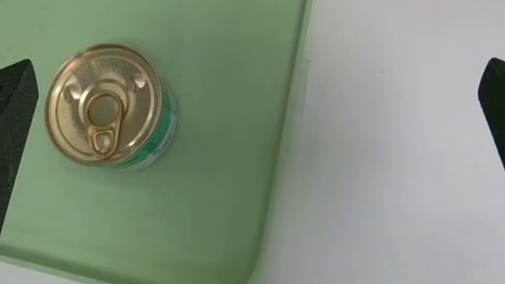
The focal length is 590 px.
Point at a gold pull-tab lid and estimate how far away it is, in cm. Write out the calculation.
Location: (103, 105)
Edge pixels: (104, 91), (104, 159)
Span in the image = 159 - 91 = 68 px
Actual span ~ 3.7 cm
Depth = focal length * actual span / span in the image = 590 * 3.7 / 68 = 32.1 cm
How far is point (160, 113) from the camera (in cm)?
29.8
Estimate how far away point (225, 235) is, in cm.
30.7
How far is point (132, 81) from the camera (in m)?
0.304
